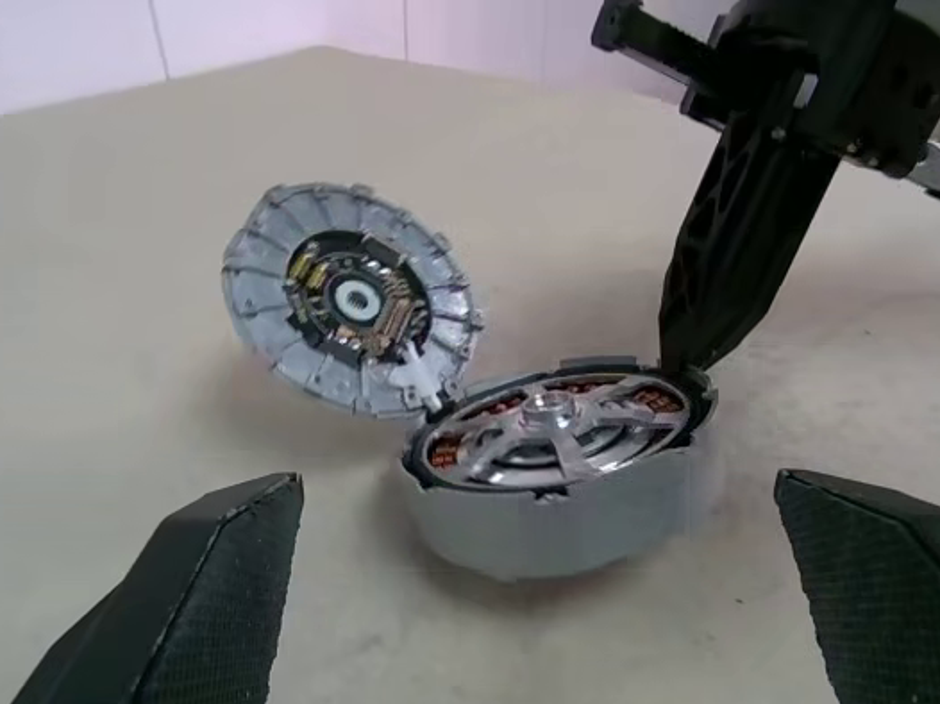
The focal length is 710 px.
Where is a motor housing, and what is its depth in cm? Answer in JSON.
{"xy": [554, 502], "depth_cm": 16.8}
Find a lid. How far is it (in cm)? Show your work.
Location: (352, 297)
Edge pixels: (241, 230), (465, 369)
Size in pixels = sqrt((465 - 241)^2 + (369 - 230)^2) = 264 px
True size: about 8.0 cm
Depth = focal length * true size / size in pixels = 710 * 8.0 / 264 = 21.5 cm
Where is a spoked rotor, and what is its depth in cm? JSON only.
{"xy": [554, 424], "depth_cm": 19.6}
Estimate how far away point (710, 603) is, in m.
0.185
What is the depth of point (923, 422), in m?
0.253
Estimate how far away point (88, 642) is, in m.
0.061
